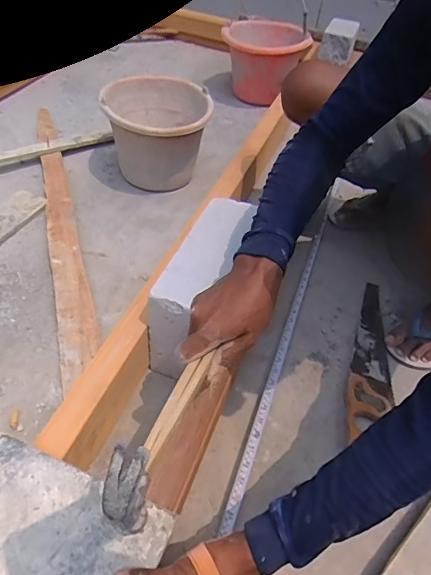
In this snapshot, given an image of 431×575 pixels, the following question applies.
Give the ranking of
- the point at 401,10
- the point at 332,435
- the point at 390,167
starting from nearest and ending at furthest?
the point at 401,10 < the point at 332,435 < the point at 390,167

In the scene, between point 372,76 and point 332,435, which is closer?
point 372,76

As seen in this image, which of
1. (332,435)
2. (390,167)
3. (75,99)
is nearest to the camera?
(332,435)

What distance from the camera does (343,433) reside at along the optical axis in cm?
72.7

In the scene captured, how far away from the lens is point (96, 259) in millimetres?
965

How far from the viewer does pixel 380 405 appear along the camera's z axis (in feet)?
2.48

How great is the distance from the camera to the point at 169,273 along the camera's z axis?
2.191ft

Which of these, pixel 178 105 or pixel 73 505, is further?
pixel 178 105

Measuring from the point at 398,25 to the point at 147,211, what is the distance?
68.3cm

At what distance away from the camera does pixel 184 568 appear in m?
0.44

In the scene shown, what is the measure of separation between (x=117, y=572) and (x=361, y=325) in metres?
0.63

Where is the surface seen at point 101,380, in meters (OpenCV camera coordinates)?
(-0.158, 0.129, 0.619)

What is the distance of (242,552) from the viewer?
17.54 inches

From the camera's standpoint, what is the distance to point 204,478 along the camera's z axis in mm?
663

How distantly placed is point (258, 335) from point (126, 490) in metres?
0.21

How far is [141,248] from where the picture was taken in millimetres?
983

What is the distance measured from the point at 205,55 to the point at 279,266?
156.0 cm

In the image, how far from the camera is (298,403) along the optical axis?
76.7cm

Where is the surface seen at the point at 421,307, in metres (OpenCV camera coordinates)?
(0.409, 0.039, 0.888)

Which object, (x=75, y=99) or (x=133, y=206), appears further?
(x=75, y=99)

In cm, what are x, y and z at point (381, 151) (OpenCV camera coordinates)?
(32.3, -26.5, 87.0)

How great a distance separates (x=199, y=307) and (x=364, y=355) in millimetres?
466

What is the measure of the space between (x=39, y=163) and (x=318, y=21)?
1.55 meters
